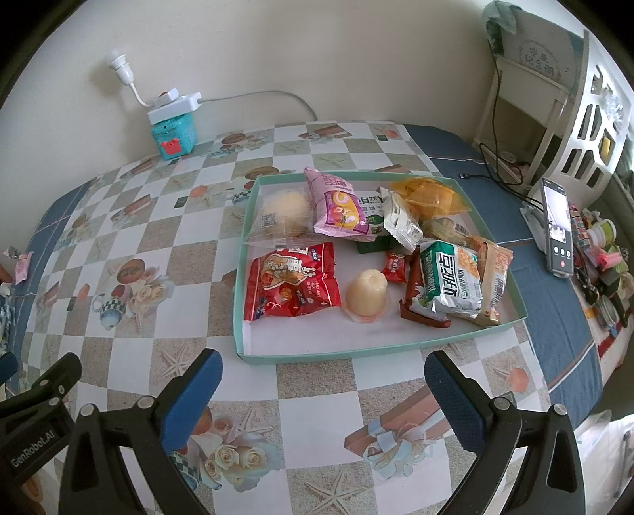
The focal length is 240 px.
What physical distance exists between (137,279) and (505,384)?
444 mm

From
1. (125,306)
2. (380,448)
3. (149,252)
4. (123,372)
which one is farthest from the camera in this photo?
(149,252)

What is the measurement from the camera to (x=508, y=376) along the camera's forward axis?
18.8cm

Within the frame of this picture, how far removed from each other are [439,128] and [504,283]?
0.524 meters

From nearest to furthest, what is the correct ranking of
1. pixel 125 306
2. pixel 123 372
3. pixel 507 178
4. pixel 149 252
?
pixel 123 372 < pixel 125 306 < pixel 149 252 < pixel 507 178

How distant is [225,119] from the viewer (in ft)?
1.387

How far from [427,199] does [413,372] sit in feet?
0.591

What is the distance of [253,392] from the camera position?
18.7 cm

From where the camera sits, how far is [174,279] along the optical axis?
0.806 feet

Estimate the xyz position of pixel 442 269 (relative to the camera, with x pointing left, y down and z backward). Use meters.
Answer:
(-0.103, -0.009, -0.190)

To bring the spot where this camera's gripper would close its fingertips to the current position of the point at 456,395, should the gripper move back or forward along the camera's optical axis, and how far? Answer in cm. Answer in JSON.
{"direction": "back", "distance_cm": 5.9}

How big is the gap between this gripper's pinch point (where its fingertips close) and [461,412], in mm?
80

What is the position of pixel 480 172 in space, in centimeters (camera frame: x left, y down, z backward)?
(-33.2, -22.5, -39.3)

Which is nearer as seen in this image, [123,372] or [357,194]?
[123,372]

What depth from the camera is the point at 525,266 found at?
0.874 ft

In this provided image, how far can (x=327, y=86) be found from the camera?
15.80 inches

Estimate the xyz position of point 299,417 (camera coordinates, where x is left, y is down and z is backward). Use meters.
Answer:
(0.018, 0.113, -0.177)

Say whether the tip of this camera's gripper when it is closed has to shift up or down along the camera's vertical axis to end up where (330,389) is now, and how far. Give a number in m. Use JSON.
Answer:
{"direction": "down", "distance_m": 0.056}

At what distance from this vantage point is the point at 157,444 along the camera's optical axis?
0.045 meters

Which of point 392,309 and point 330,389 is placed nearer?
point 330,389

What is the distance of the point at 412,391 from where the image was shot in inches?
7.40

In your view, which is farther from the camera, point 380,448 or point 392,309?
point 392,309

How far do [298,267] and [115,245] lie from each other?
1.028ft

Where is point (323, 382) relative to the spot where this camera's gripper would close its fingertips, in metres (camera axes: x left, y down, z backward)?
(-0.001, 0.050, -0.065)

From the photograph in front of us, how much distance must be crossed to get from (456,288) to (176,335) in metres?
0.266

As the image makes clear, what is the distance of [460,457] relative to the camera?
0.475ft

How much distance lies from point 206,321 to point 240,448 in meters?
0.126
